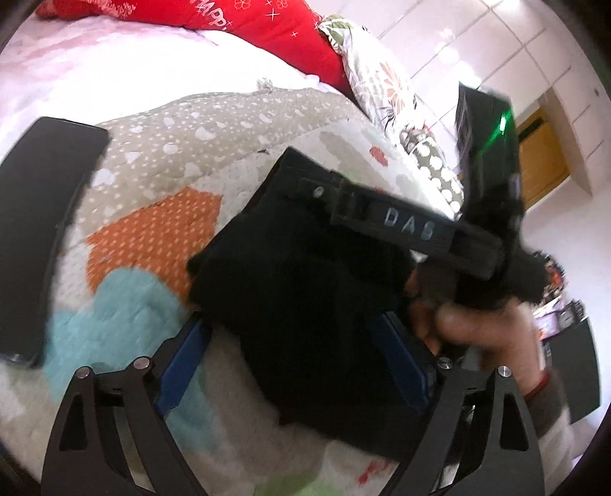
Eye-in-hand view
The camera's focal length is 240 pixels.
Q: How far is the heart-print quilt at x=153, y=237 from where the picture was taken (centimeters)? Number only. It may not be in the frame, in which case answer "n/a".
A: 11.3
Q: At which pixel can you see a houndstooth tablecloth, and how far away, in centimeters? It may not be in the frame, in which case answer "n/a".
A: n/a
